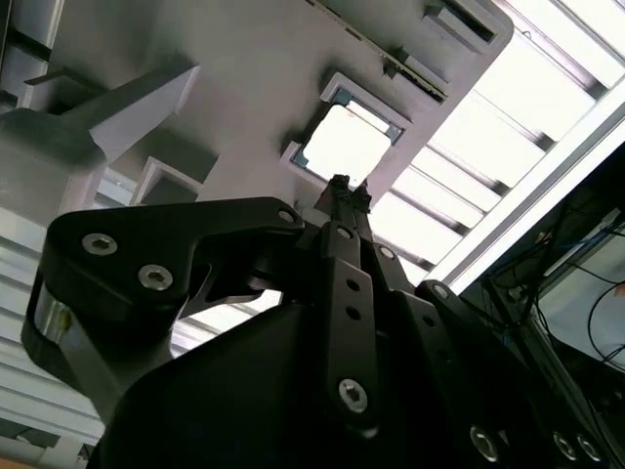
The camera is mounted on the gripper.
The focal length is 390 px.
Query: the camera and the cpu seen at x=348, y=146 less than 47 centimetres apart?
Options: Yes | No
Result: Yes
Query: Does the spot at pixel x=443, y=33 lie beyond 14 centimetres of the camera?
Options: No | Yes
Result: Yes
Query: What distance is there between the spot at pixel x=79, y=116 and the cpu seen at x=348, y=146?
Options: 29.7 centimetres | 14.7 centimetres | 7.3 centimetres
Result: 14.7 centimetres
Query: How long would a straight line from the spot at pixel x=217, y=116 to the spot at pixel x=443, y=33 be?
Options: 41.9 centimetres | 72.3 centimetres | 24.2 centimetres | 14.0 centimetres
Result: 14.0 centimetres
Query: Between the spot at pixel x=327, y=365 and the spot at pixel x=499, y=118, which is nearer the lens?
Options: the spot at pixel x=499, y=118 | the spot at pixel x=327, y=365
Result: the spot at pixel x=327, y=365
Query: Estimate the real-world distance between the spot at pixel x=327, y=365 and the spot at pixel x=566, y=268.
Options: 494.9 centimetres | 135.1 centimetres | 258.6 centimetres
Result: 135.1 centimetres
